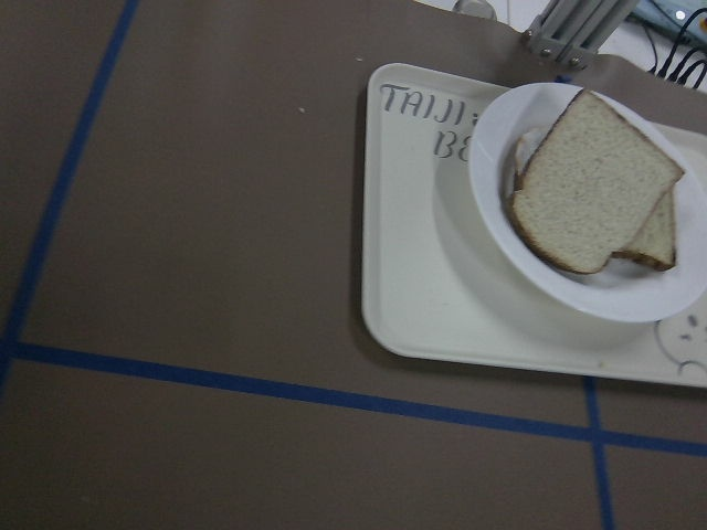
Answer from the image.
Question: Depth reading at point 243,66 in centimetres?
Answer: 42.3 cm

Question: Say whether point 583,330 is located less than 89 cm from the camera that shot this. True or false?
Answer: True

Question: How far away from the viewer does point 541,54 sit in centimetres?
Answer: 50.1 cm

Question: Do you think point 458,297 or point 481,74 is closer to the camera?
Answer: Point 458,297

